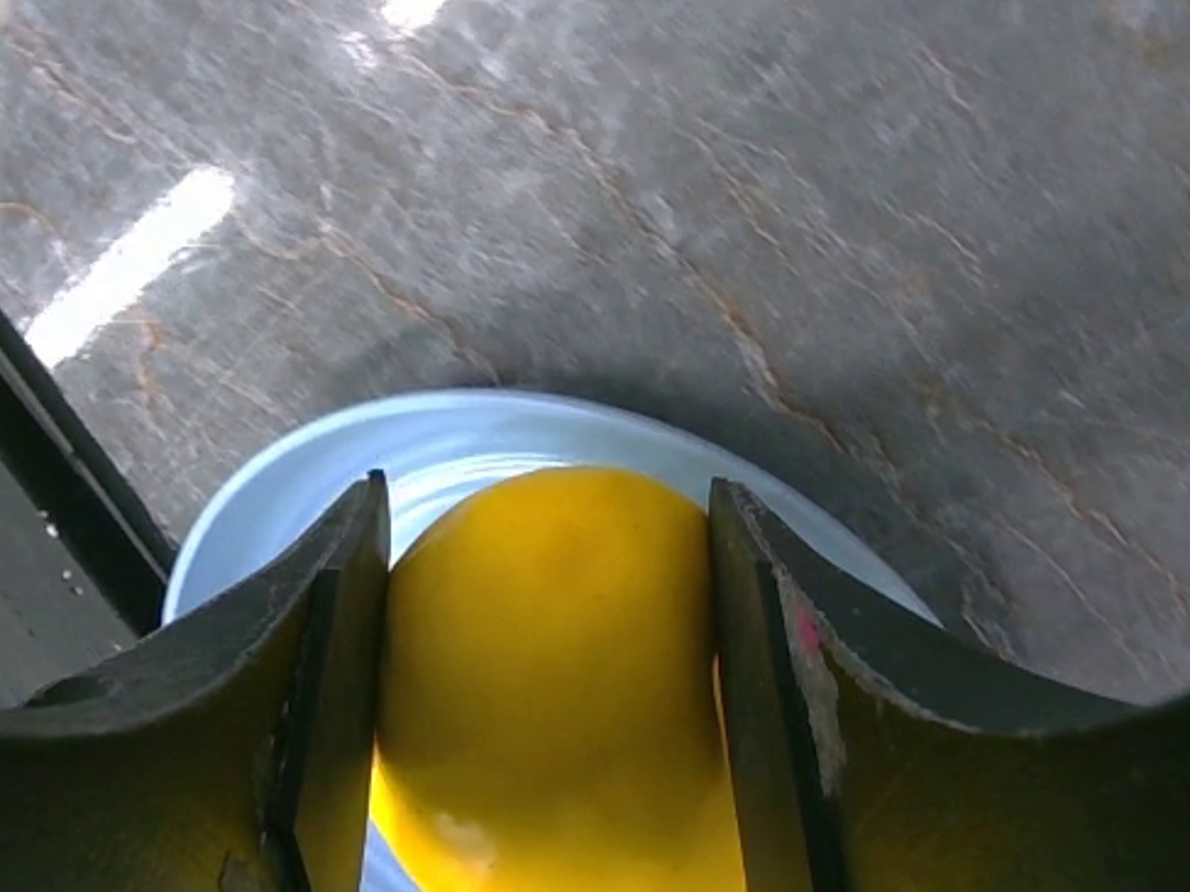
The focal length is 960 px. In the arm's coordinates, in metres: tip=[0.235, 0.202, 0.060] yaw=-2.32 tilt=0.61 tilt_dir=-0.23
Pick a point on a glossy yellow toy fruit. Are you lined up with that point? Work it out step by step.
Glossy yellow toy fruit: pixel (553, 775)
Spot straight below the gripper: (555, 509)
Gap right in the picture ≈ 0.012 m
Gap up in the picture ≈ -0.017 m
Picture right, in the arm's axes = (cos(yaw), sin(yaw)) = (cos(-2.32), sin(-2.32)) = (-0.681, -0.732)
Picture up, in the arm's axes = (-sin(yaw), cos(yaw)) = (0.732, -0.681)
Move = gap right · picture right + gap up · picture up = 0.012 · (-0.681, -0.732) + (-0.017) · (0.732, -0.681) = (-0.021, 0.003) m
Goal = tip + move = (0.235, 0.202) + (-0.021, 0.003) = (0.214, 0.205) m
Length of the move = √((-0.021)² + 0.003²) = 0.021 m
Lined up (within 0.02 m)? 0.021 ≥ 0.02, so no
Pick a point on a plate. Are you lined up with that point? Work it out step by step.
Plate: pixel (443, 446)
Spot straight below the gripper: (555, 509)
Gap right in the picture ≈ -0.036 m
Gap up in the picture ≈ -0.009 m (measured parallel to the ground, though from here the point appears above the landing spot)
Picture right, in the arm's axes = (cos(yaw), sin(yaw)) = (cos(-2.32), sin(-2.32)) = (-0.681, -0.732)
Picture up, in the arm's axes = (-sin(yaw), cos(yaw)) = (0.732, -0.681)
Move = gap right · picture right + gap up · picture up = -0.036 · (-0.681, -0.732) + (-0.009) · (0.732, -0.681) = (0.018, 0.032) m
Goal = tip + move = (0.235, 0.202) + (0.018, 0.032) = (0.253, 0.234) m
Length of the move = √(0.018² + 0.032²) = 0.037 m
Lined up (within 0.02 m)? 0.037 ≥ 0.02, so no
